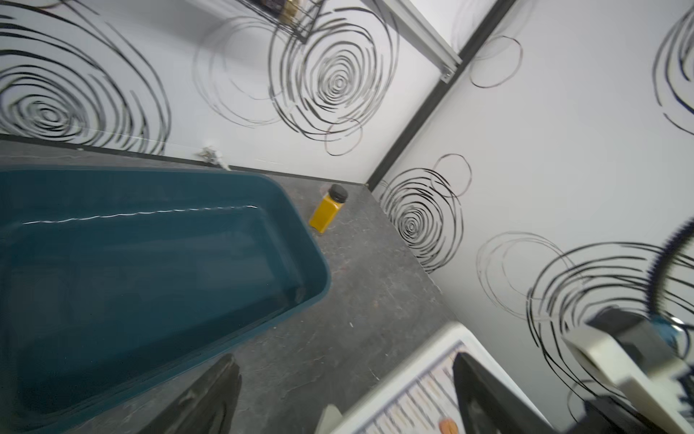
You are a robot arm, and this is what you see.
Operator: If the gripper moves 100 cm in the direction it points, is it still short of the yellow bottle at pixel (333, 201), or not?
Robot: No.
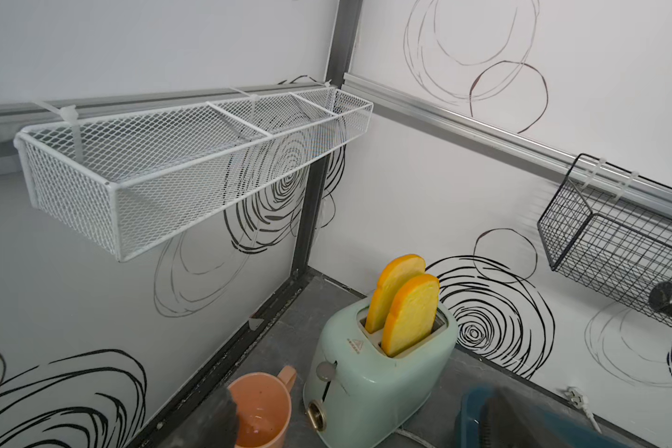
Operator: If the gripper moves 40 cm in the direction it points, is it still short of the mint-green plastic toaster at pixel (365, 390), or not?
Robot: No.
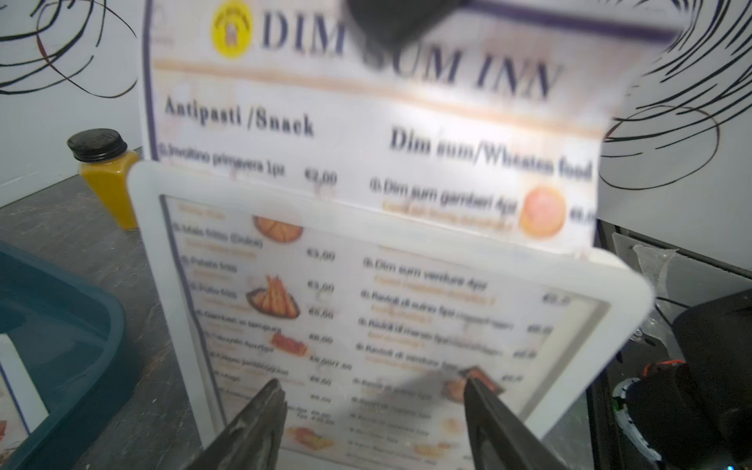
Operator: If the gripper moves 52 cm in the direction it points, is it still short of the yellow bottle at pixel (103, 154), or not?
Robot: No.
